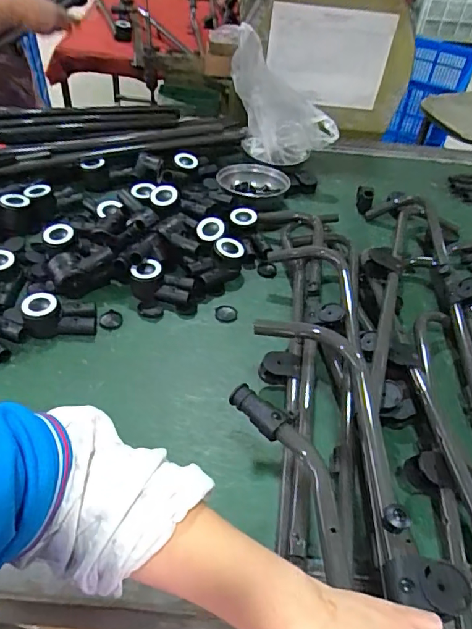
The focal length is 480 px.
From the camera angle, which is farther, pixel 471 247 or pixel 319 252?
pixel 471 247

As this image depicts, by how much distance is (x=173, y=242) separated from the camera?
0.838 meters

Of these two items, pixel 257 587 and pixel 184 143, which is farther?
pixel 184 143

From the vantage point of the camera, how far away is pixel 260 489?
57.1 centimetres

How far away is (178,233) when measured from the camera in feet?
2.795

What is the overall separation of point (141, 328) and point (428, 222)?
59.9 cm

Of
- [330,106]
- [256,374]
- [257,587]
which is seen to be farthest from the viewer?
[330,106]

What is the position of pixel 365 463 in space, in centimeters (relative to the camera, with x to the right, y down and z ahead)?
(15.6, 18.0, 57.2)

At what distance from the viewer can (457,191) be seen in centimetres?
116.9

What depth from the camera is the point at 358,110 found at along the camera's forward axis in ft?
4.250

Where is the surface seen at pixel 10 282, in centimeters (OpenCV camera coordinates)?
(-35.7, -4.9, 76.9)

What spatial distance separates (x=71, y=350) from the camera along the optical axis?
28.15 inches

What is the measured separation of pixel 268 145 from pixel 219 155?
0.384 ft

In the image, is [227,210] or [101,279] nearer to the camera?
[101,279]

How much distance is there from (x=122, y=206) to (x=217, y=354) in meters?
0.354

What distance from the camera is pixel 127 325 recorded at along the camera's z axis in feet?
2.501

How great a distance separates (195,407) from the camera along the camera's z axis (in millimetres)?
657

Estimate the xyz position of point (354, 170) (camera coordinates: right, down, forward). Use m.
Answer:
(0.277, -0.335, 1.154)

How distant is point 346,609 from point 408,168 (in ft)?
3.559

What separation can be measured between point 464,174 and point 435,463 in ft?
2.880

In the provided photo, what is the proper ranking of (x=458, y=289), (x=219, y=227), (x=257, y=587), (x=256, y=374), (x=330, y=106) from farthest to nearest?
(x=330, y=106) > (x=219, y=227) > (x=458, y=289) > (x=256, y=374) > (x=257, y=587)

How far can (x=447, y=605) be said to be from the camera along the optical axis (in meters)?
0.345

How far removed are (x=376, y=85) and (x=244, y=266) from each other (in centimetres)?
69.9
